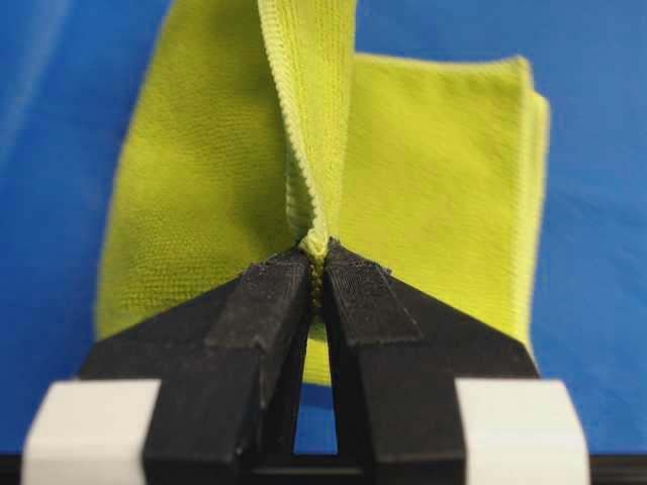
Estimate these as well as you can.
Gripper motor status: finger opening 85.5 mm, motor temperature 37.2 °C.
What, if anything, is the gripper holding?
The gripper is pinching part of a yellow-green towel between its fingertips.
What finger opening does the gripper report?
The reported finger opening is 85.5 mm.
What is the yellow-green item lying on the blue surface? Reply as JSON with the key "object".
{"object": "towel"}
Camera-to-point at x=547, y=360 range?
18.5 centimetres.
What is the distance between the point at x=39, y=161 and the pinched hem at x=315, y=249, measured point to point?
11.7 centimetres.
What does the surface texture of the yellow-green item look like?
It has a fine, slightly ribbed texture.
Let me know the depth of the pinched hem at x=315, y=249.
13.1 centimetres.
